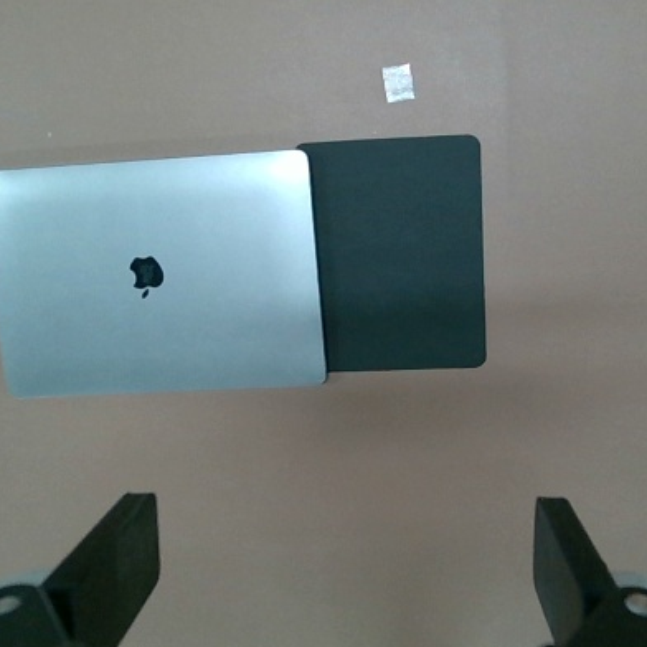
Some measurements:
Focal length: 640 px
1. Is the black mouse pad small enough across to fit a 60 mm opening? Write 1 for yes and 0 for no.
0
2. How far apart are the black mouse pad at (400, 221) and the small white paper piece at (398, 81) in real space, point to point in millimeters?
120
